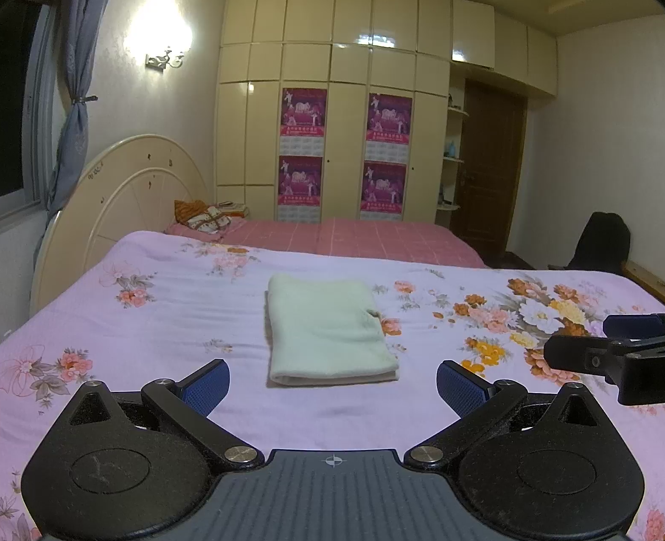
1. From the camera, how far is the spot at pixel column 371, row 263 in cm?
85
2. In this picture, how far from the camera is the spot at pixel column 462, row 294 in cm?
73
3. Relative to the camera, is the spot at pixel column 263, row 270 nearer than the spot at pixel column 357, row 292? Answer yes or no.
No.
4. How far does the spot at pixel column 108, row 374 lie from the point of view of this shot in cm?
37
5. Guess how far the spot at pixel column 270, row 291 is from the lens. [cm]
60
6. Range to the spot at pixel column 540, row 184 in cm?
300
